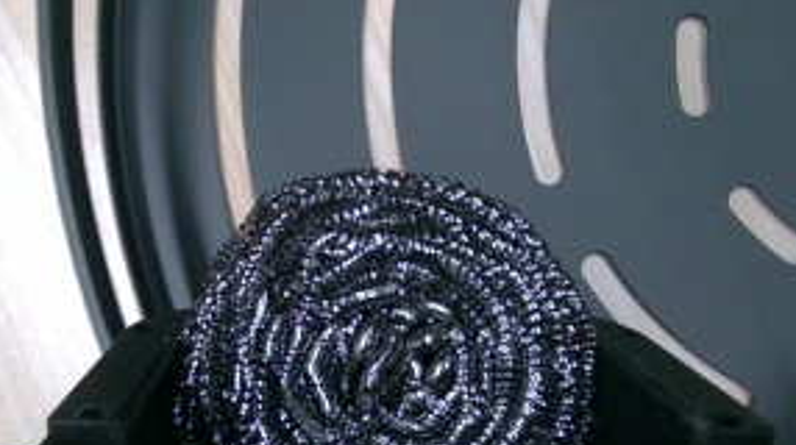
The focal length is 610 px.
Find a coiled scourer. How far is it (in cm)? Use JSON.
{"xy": [385, 404], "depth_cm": 7.9}
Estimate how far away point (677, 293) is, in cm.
15.8
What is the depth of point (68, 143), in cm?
16.7
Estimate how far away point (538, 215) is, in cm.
16.0
